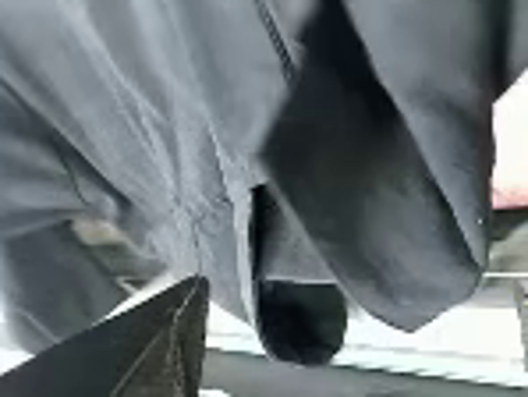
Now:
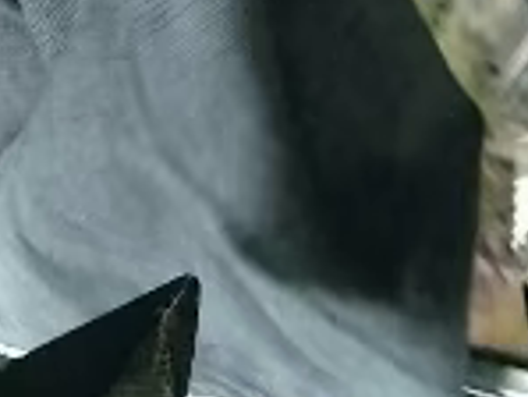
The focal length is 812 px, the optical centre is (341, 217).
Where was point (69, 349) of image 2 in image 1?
on the gripper
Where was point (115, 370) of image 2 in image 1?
on the gripper
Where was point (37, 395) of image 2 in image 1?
on the gripper
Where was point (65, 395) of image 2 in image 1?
on the gripper
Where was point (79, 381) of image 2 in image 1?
on the gripper
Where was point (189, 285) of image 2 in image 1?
on the gripper
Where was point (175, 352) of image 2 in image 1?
on the gripper
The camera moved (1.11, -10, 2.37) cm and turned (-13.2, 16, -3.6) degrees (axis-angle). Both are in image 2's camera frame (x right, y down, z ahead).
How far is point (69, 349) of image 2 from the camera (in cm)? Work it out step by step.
Match in image 1: it moves with the camera, so can't triangulate
Depth ≈ 12.7 cm
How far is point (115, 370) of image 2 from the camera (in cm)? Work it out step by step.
Match in image 1: it moves with the camera, so can't triangulate
Depth ≈ 12.3 cm
